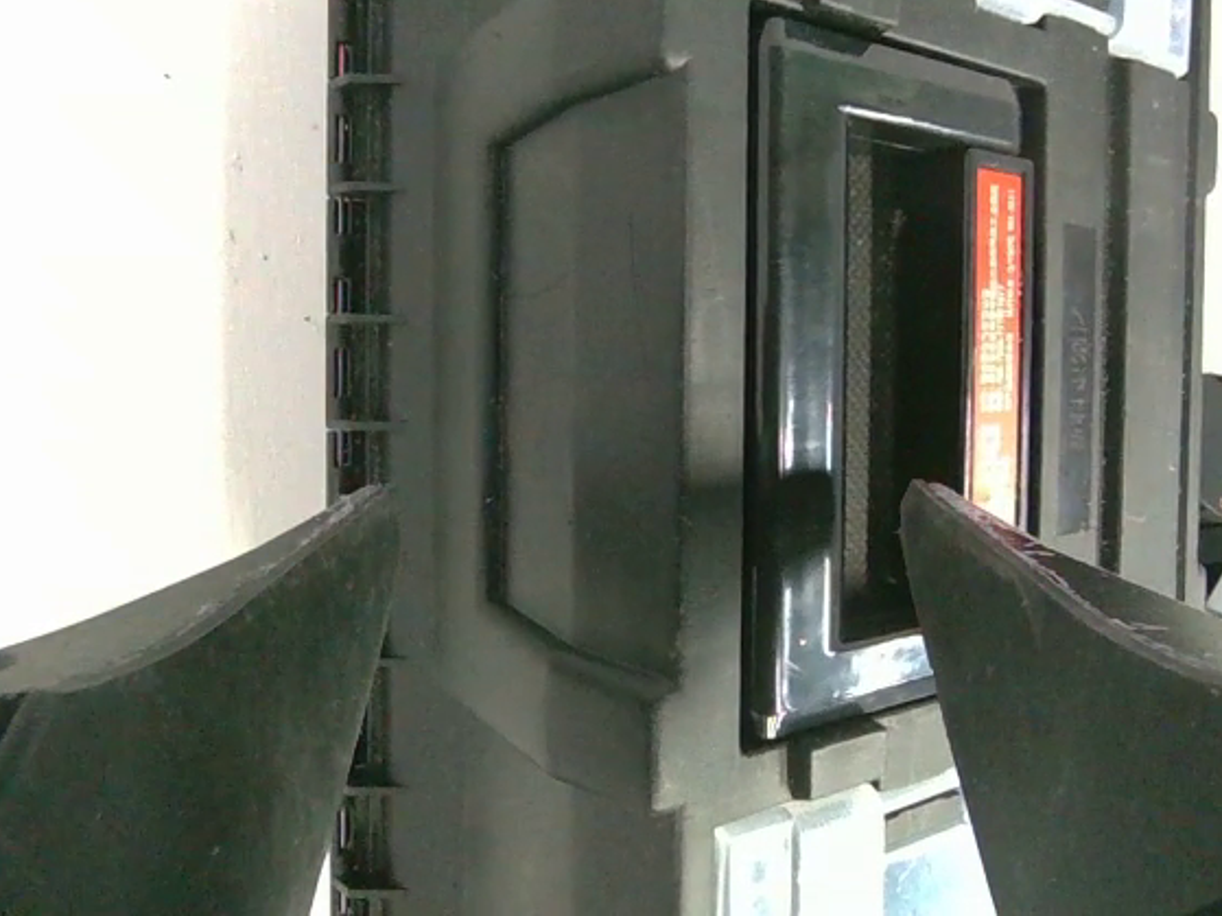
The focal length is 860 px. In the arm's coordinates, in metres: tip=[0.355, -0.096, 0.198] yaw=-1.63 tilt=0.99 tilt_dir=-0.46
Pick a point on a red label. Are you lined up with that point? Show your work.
Red label: at (995, 368)
Where the gripper would land if lowered straight down: (650, 499)
Gap right in the image ≈ 0.073 m
Gap up in the image ≈ 0.023 m
Image right, in the arm's axes = (cos(yaw), sin(yaw)) = (cos(-1.63), sin(-1.63)) = (-0.059, -0.998)
Image up, in the arm's axes = (-sin(yaw), cos(yaw)) = (0.998, -0.059)
Move = gap right × image right + gap up × image up = 0.073 × (-0.059, -0.998) + 0.023 × (0.998, -0.059) = (0.019, -0.074) m
Goal = tip + move = (0.355, -0.096) + (0.019, -0.074) = (0.374, -0.170) m
Length of the move = √(0.019² + (-0.074)²) = 0.076 m
Lined up (within 0.02 m)? 0.076 ≥ 0.02, so no
